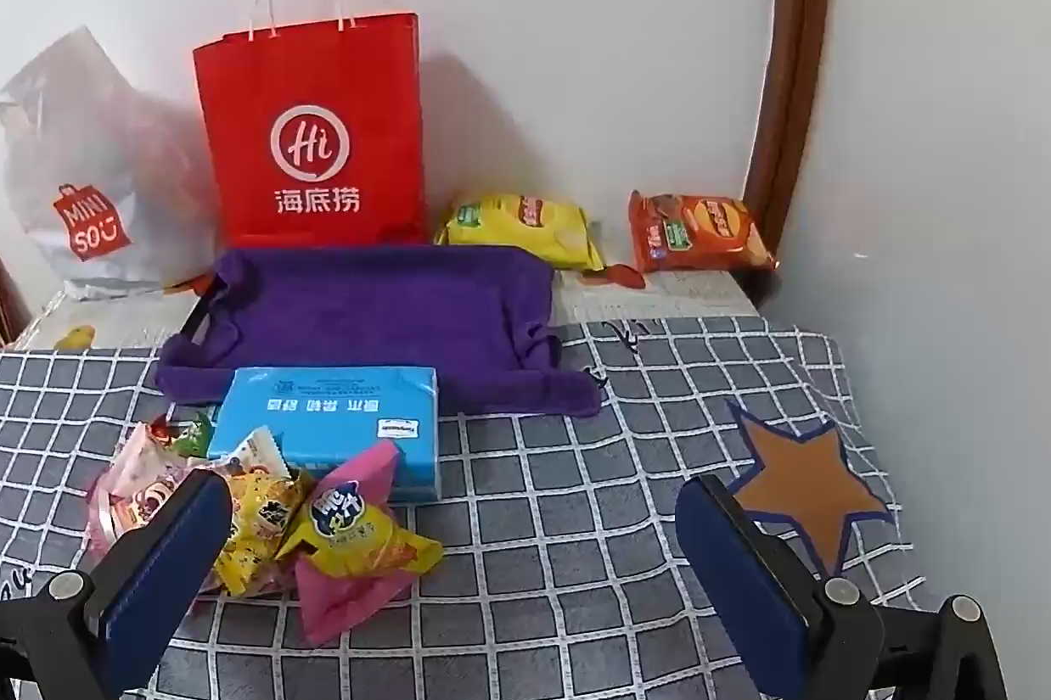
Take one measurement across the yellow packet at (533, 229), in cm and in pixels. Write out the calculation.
Real span ≈ 16.5 cm
Edges: (451, 213), (592, 241)
Apparent span = √((592 − 451)² + (241 − 213)²) = 144 px
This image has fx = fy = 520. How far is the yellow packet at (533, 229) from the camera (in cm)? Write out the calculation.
Distance from the camera = focal length × real span ÷ apparent span = 520 × 16.5 ÷ 144 = 59.6 cm
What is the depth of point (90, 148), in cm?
41.9
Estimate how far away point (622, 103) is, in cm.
58.2
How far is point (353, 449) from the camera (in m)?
0.321
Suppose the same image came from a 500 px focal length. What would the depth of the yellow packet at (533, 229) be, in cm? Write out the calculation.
Distance from the camera = focal length × real span ÷ apparent span = 500 × 16.5 ÷ 144 = 57.3 cm
